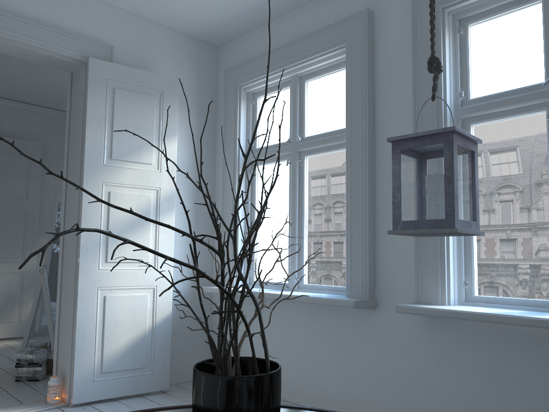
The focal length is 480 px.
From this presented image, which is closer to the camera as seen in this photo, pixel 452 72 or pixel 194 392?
pixel 194 392

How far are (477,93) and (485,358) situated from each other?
4.52 feet

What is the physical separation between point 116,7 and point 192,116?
965 mm

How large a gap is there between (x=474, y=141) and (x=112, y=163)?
2529 mm

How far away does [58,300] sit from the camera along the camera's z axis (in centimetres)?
338

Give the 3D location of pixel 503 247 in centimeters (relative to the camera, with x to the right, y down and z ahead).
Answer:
(116, 17, 241)

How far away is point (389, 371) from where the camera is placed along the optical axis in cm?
273

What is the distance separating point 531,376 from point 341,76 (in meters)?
2.12

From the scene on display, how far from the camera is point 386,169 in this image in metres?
2.84

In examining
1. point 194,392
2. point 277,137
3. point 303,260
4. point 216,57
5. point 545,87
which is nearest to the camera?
point 194,392

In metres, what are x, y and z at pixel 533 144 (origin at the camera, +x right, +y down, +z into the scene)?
(1.27, -0.35, 2.34)

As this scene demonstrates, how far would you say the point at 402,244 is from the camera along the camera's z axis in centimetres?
273

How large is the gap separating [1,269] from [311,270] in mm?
4039

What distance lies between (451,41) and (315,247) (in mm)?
1528

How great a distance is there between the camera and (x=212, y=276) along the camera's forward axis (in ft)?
13.1

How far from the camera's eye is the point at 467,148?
1519 mm

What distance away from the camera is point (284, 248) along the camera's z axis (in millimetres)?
3514

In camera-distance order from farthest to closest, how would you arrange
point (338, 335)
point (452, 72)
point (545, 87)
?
point (338, 335)
point (452, 72)
point (545, 87)

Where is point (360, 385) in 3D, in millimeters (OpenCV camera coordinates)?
(516, 1028, 2866)

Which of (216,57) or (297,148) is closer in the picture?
(297,148)

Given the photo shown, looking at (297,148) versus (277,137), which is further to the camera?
(277,137)

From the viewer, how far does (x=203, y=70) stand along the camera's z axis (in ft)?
13.2

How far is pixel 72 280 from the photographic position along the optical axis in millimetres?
3221
